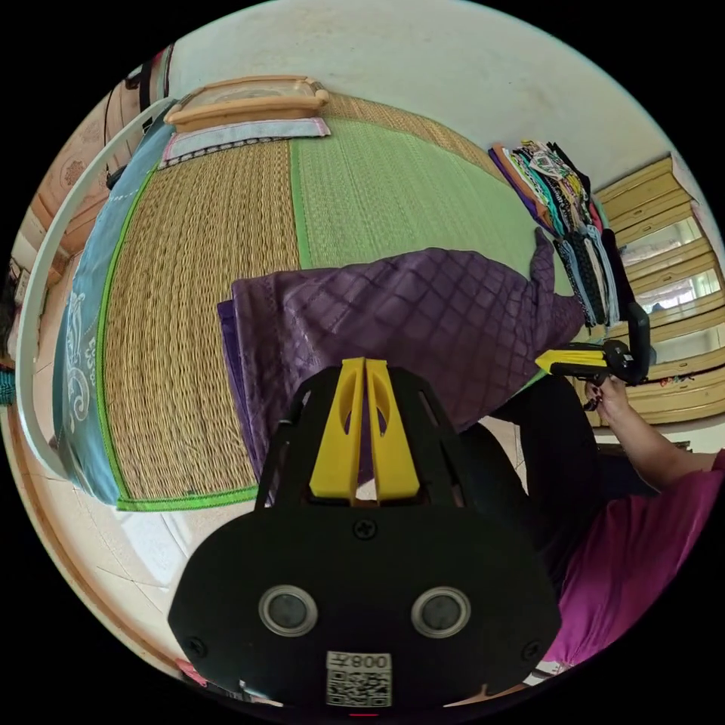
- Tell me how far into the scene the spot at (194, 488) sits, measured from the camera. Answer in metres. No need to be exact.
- 0.15m
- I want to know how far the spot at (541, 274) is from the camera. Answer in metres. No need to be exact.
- 0.44m
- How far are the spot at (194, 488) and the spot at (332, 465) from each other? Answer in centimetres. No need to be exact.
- 20cm
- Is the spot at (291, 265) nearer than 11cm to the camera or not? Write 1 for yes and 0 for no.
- 0
